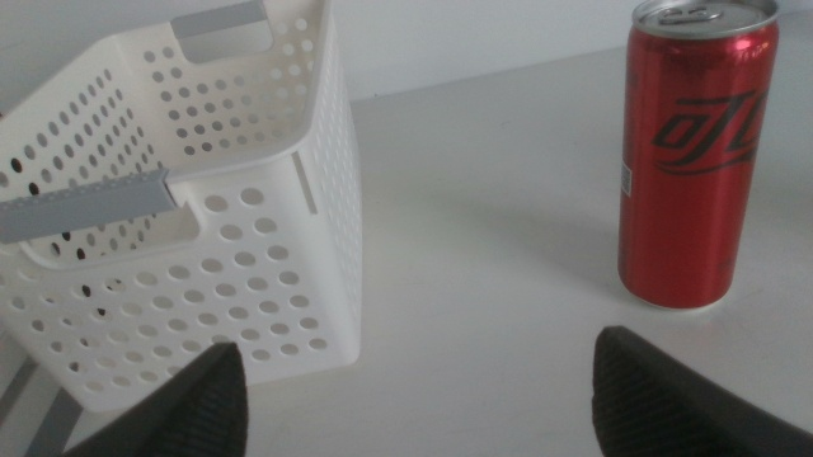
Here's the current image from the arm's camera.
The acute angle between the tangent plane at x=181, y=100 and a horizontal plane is 87°.
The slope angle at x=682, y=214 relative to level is 83°.
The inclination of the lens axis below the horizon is 34°.
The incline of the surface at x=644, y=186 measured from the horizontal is 86°.
